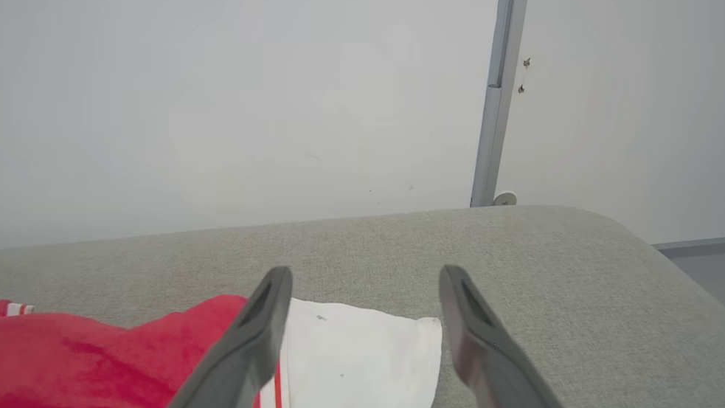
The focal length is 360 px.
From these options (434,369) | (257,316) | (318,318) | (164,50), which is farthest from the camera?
(164,50)

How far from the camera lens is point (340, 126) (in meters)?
0.515

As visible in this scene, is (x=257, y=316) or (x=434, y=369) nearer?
(x=257, y=316)

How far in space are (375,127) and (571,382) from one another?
1.261ft

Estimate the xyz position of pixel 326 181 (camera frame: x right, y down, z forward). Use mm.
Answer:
(-56, -33, 557)

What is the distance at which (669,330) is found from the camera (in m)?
0.270

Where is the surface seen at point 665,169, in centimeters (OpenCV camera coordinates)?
(57.3, -6.6, 69.2)

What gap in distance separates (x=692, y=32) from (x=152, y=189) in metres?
0.852

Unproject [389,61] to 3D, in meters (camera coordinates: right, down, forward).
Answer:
(0.034, -0.183, 0.475)

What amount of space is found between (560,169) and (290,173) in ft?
1.573

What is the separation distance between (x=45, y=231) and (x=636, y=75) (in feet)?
3.106

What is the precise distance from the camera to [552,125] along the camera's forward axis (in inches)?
24.23

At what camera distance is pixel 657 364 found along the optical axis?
24.3cm

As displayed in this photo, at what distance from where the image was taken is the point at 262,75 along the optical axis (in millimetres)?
464

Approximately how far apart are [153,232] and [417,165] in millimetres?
417

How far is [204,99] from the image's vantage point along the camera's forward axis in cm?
46.8

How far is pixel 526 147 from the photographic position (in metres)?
0.633

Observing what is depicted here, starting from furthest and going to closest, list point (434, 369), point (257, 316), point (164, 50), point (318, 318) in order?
point (164, 50) > point (318, 318) > point (434, 369) > point (257, 316)

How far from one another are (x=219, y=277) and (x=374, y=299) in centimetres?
14.2

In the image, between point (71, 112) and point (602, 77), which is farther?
point (602, 77)

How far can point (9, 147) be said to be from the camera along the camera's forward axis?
0.457m

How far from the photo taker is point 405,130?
0.529m

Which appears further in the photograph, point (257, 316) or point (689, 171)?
point (689, 171)
